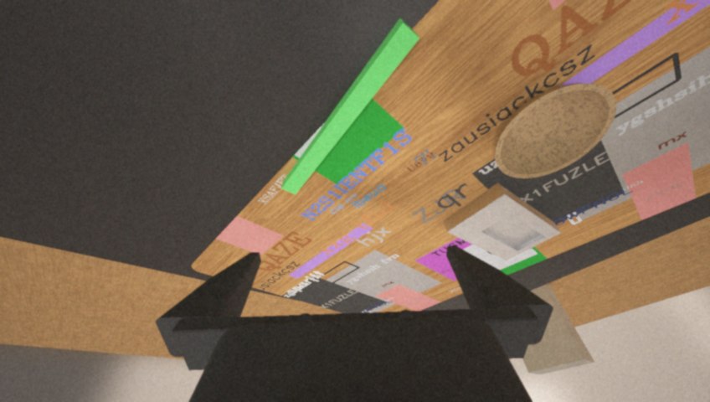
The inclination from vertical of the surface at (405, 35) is 90°.
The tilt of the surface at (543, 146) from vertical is 44°.
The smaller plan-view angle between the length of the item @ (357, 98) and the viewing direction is 40°.
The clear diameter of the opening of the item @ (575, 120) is 7.2 cm.
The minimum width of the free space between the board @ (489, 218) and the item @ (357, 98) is 16.1 cm.
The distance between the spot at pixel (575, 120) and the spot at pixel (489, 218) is 11.2 cm.
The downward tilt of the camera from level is 43°.
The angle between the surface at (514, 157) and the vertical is 40°.
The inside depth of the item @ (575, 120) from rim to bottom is 2.1 cm.
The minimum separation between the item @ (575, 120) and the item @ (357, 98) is 8.5 cm.
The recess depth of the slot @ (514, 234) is 0.5 cm.
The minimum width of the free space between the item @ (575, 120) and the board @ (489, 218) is 2.9 cm.
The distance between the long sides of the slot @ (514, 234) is 3.5 cm.
